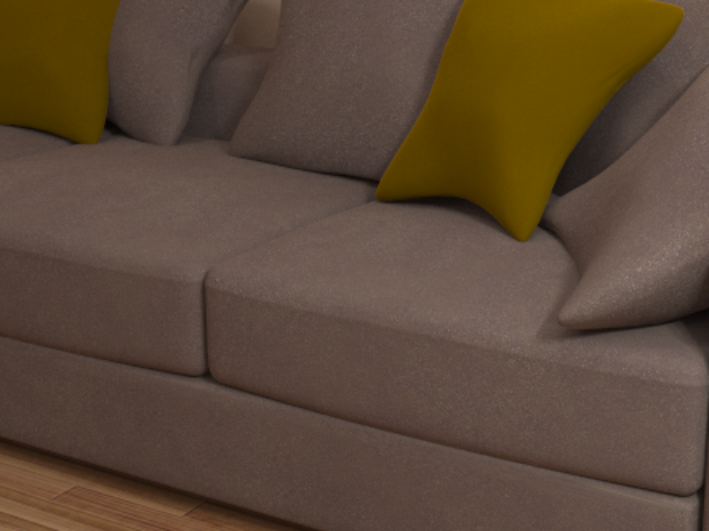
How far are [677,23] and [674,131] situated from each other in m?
0.38

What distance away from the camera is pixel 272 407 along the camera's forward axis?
276 cm

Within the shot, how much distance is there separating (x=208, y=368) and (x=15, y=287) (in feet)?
1.61

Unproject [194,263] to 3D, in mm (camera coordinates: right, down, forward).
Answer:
(-314, -5, 2808)

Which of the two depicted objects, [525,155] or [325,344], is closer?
[325,344]

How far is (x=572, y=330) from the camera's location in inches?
94.9

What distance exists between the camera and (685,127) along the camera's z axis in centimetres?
242

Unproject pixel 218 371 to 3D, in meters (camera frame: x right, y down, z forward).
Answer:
(-0.27, 0.21, 2.82)

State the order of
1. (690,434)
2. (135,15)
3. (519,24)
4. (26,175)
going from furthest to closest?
(135,15) → (26,175) → (519,24) → (690,434)

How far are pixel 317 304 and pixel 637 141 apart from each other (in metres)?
0.68

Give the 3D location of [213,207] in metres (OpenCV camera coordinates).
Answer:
(-0.31, -0.13, 3.12)

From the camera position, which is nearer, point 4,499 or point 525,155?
point 525,155

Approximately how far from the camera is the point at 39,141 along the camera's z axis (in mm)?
3843

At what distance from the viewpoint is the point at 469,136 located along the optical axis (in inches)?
115

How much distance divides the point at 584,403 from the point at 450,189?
0.78 meters

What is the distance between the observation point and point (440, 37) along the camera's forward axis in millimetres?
3270

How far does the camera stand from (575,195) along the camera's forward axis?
2.78 m

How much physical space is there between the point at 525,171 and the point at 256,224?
59 centimetres

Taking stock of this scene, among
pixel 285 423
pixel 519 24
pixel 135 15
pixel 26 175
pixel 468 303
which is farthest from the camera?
pixel 135 15

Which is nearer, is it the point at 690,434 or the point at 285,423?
the point at 690,434

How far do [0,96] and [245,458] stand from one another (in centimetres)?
155

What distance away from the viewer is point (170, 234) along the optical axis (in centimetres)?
295

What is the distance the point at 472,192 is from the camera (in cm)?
294
